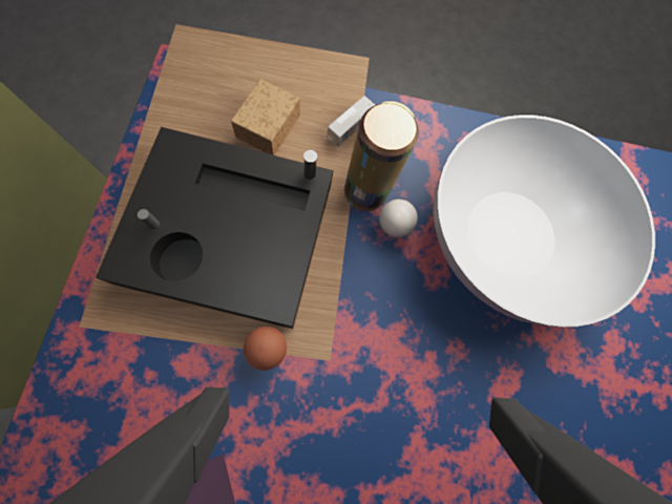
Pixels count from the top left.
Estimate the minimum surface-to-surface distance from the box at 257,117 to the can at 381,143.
9.2 cm
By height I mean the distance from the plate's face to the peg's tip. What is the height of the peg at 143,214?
2.8 cm
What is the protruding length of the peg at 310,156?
3.8 cm
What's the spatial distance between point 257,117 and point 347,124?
10.5 cm
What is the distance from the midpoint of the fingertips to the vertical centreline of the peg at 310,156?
21.0 cm
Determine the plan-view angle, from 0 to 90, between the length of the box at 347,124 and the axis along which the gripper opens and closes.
48 degrees
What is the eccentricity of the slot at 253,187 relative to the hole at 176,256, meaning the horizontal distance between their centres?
10.6 cm
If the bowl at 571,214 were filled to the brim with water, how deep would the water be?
6.9 cm
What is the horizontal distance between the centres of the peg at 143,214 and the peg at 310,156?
17.0 cm
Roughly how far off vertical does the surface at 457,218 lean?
62 degrees
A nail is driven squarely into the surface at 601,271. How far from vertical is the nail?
44 degrees
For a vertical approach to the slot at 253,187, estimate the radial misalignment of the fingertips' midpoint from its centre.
20.6 cm
